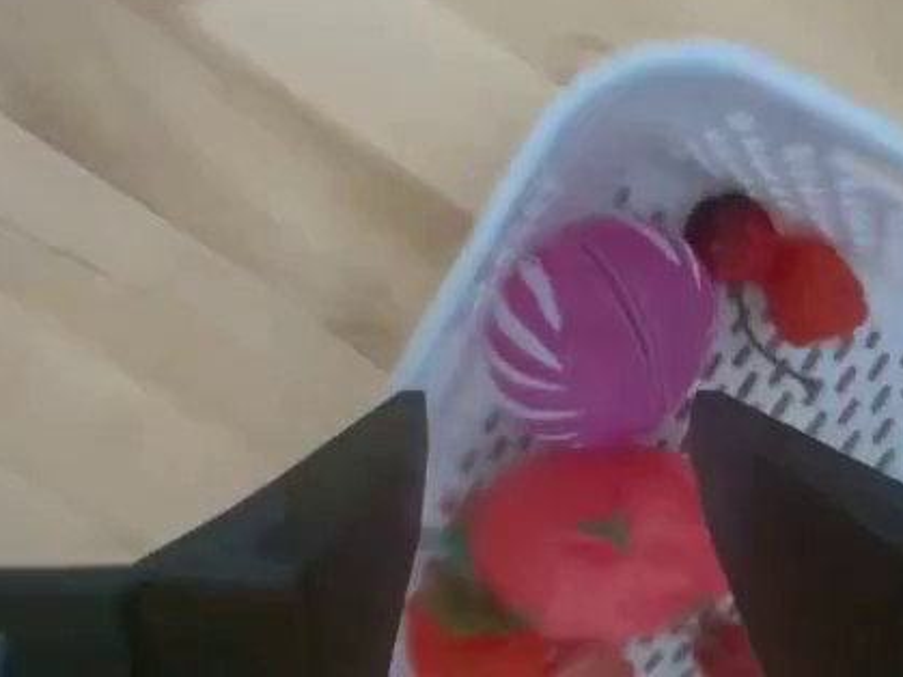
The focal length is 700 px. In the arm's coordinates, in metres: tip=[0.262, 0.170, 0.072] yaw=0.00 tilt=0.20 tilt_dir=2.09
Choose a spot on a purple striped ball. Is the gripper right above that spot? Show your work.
Purple striped ball: pixel (606, 302)
Where the gripper would land: (572, 344)
Offset right in the image ~ 0.007 m
Offset up in the image ~ 0.008 m
Image right, in the arm's axes = (cos(yaw), sin(yaw)) = (cos(0.00), sin(0.00)) = (1.000, 0.000)
Image up, in the arm's axes = (-sin(yaw), cos(yaw)) = (0.000, 1.000)
Move = offset right * image right + offset up * image up = 0.007 * (1.000, 0.000) + 0.008 * (0.000, 1.000) = (0.007, 0.008) m
New position = tip + move = (0.262, 0.170) + (0.007, 0.008) = (0.269, 0.178) m
Length of the move = sqrt(0.007**2 + 0.008**2) = 0.011 m
Lined up (within 0.02 m)? 0.011 < 0.02, so yes
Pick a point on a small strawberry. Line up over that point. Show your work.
Small strawberry: pixel (731, 231)
Where the gripper would land: (572, 344)
Offset right in the image ~ 0.039 m
Offset up in the image ~ 0.021 m
Image right, in the arm's axes = (cos(yaw), sin(yaw)) = (cos(0.00), sin(0.00)) = (1.000, 0.000)
Image up, in the arm's axes = (-sin(yaw), cos(yaw)) = (0.000, 1.000)
Move = offset right * image right + offset up * image up = 0.039 * (1.000, 0.000) + 0.021 * (0.000, 1.000) = (0.039, 0.021) m
New position = tip + move = (0.262, 0.170) + (0.039, 0.021) = (0.301, 0.191) m
Length of the move = sqrt(0.039**2 + 0.021**2) = 0.044 m
Lined up to begin with (within 0.02 m)? 0.044 >= 0.02, so no
